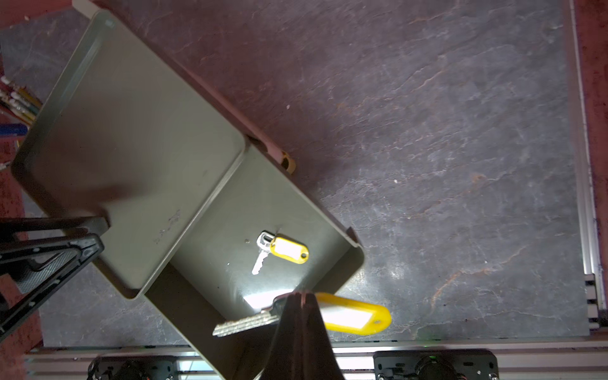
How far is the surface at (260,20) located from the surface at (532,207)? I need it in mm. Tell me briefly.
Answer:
Roughly 562 millimeters in a straight line.
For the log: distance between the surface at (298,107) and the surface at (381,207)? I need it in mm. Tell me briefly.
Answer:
That's roughly 229 millimeters.
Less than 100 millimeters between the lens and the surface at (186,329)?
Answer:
no
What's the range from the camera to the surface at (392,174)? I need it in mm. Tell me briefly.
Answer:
Its depth is about 380 millimeters.
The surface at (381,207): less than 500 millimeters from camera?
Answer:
yes
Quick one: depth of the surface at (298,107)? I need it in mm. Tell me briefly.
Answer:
Roughly 398 millimeters.
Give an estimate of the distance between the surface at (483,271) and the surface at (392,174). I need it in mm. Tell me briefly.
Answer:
The distance is about 215 millimeters.
